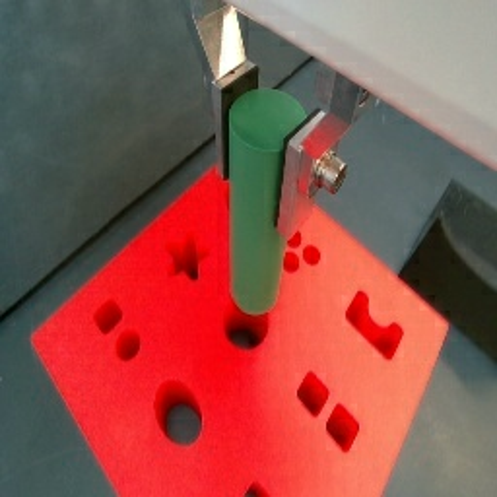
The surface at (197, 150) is 0.0 inches above the table.
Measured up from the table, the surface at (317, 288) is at 2.0 inches.
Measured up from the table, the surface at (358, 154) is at 0.0 inches.
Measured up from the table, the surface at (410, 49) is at 9.2 inches.
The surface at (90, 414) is 2.0 inches above the table.
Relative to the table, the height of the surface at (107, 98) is 2.7 inches.
